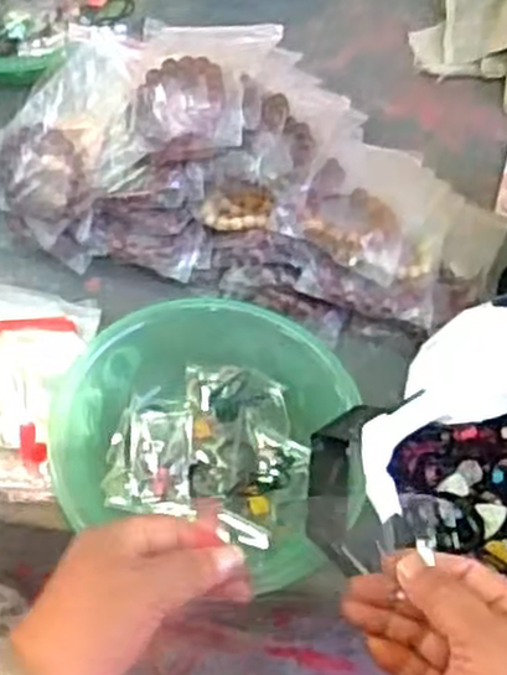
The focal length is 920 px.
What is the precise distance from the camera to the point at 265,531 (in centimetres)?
70.9

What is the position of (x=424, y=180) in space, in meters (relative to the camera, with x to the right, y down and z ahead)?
(0.156, -0.146, 0.883)

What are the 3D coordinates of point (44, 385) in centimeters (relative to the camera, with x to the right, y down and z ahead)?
(-17.0, 3.9, 72.5)

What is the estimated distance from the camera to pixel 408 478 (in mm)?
736

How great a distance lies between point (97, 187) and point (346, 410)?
29.0 cm

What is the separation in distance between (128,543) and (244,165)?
1.392ft

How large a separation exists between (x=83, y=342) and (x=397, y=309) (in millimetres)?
266

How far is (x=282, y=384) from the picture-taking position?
0.77 meters

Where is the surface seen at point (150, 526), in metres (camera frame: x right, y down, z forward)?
(-0.051, 0.093, 0.444)

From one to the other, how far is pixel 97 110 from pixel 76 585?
0.50 metres

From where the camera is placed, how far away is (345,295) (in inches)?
31.23

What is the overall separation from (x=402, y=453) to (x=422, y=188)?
267 millimetres

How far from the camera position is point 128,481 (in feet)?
2.35

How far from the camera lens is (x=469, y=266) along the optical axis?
853 mm

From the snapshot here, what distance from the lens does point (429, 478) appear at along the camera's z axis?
0.73 metres

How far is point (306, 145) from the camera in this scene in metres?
0.78

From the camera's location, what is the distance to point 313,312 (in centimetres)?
81.9
